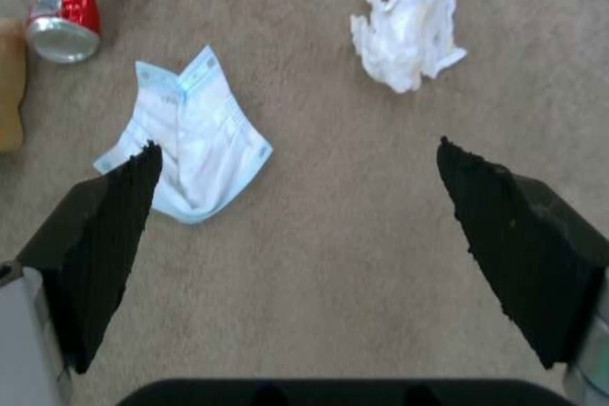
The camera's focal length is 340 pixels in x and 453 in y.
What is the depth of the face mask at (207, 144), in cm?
27.8
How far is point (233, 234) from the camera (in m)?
0.28
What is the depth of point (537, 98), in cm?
28.4
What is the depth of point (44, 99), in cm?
30.1
